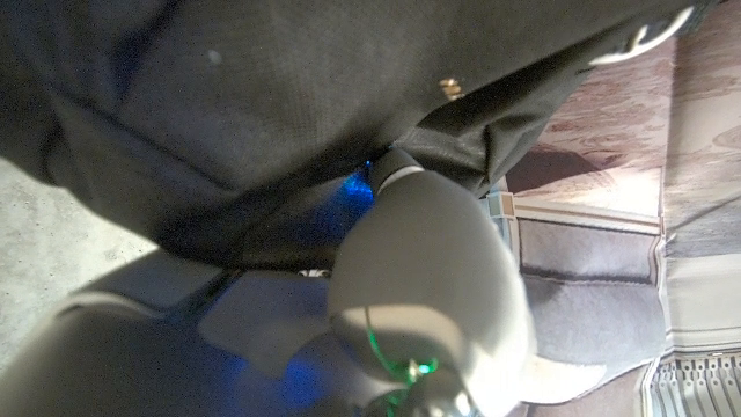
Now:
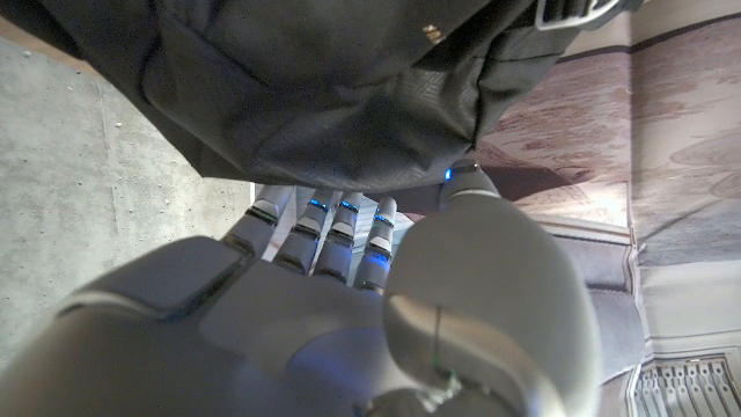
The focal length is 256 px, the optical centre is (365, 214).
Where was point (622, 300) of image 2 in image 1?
[645, 293]
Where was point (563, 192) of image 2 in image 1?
[590, 179]
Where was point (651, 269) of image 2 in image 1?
[679, 260]
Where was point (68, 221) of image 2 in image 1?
[66, 212]
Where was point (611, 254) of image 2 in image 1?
[638, 245]
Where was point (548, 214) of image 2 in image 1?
[572, 203]
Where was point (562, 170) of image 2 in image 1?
[590, 155]
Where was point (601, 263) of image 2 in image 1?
[626, 254]
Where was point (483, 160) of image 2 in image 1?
hidden
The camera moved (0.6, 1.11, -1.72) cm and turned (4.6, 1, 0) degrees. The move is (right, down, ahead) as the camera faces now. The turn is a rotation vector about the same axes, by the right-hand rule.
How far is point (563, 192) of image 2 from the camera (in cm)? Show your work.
In image 1: (590, 179)
Lens distortion: small
Corrected for the turn = (590, 179) rotated by (-4.6, -1, 0) degrees = (581, 200)
Disparity in x = 581 − 563 = 18 px
Pixels from centre = 581 − 365 = 216 px
Depth = (focal length × move right − pixels from centre × move ahead) ÷ disparity = (256 × 0.6 − 216 × (-1.72)) ÷ 18 = (153.6 − (-371.52)) ÷ 18 = 525.12 ÷ 18 = 29.2 cm
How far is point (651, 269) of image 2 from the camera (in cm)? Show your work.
In image 1: (679, 260)
Lens distortion: small
Corrected for the turn = (679, 260) rotated by (-4.6, -1, 0) degrees = (673, 280)
Disparity in x = 673 − 651 = 22 px
Pixels from centre = 673 − 365 = 308 px
Depth = (focal length × move right − pixels from centre × move ahead) ÷ disparity = (256 × 0.6 − 308 × (-1.72)) ÷ 22 = (153.6 − (-529.76)) ÷ 22 = 683.36 ÷ 22 = 31.1 cm
